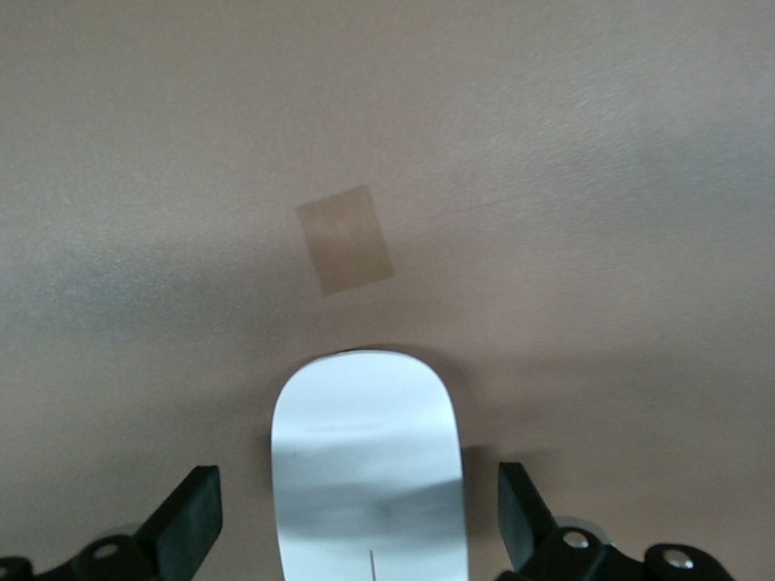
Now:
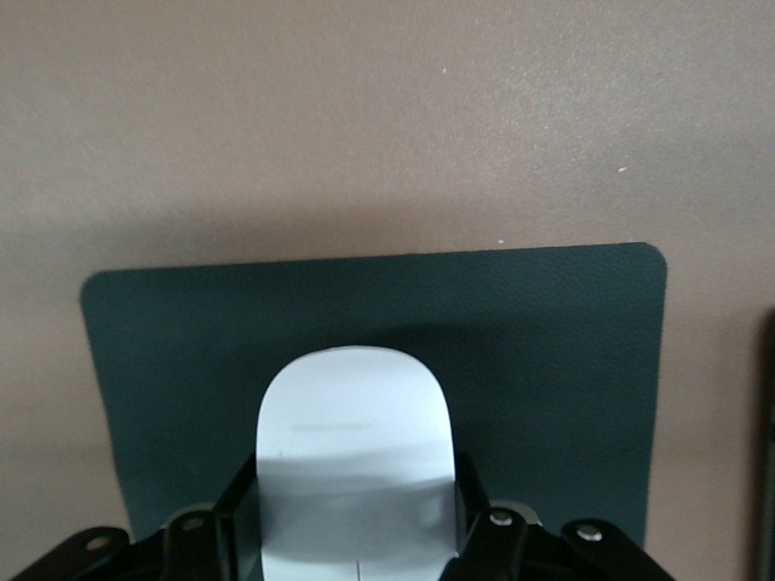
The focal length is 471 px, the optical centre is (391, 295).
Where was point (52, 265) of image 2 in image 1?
[756, 363]
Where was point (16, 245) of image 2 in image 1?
[720, 343]
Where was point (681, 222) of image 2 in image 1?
out of view
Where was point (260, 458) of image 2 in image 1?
moved
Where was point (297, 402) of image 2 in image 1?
moved
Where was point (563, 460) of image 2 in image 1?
out of view
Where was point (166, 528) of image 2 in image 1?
on the gripper
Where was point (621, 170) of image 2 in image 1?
out of view
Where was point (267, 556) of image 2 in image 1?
moved
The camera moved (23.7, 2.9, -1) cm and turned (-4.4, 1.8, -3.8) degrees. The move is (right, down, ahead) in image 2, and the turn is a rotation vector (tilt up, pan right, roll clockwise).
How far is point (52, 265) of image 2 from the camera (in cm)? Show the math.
Match in image 1: (756, 363)
Lens distortion: small
Corrected for the turn = (756, 363) rotated by (4.4, -1.8, 3.8) degrees = (726, 348)
Parallax in x = 726 - 52 = 674 px
Pixels from centre = 726 - 391 = 335 px
Depth = (focal length * move right - pixels from centre * move ahead) / parallax = (471 * 23.7 - 335 * (-1)) / 674 = (11162.7 - (-335)) / 674 = 11497.7 / 674 = 17.1 cm
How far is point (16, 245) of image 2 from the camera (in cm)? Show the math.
Match in image 1: (720, 343)
Lens distortion: small
Corrected for the turn = (720, 343) rotated by (4.4, -1.8, 3.8) degrees = (694, 327)
Parallax in x = 694 - 16 = 678 px
Pixels from centre = 694 - 391 = 303 px
Depth = (focal length * move right - pixels from centre * move ahead) / parallax = (471 * 23.7 - 303 * (-1)) / 678 = (11162.7 - (-303)) / 678 = 11465.7 / 678 = 16.9 cm
